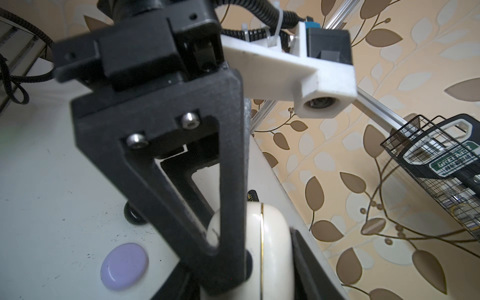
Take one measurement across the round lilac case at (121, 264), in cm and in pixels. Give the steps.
Real size: about 5.0 cm
Edges: (109, 252), (137, 280)
Apparent size = sqrt((137 - 109)^2 + (280 - 252)^2) = 40 px
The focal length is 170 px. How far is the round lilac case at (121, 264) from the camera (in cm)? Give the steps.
Depth = focal length * real size / apparent size = 170 * 5.0 / 40 = 21.2 cm
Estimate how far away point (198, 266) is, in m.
0.065
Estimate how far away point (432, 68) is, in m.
0.478
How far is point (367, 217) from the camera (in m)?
0.508
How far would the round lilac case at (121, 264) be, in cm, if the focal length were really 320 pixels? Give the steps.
Depth = focal length * real size / apparent size = 320 * 5.0 / 40 = 40.0 cm
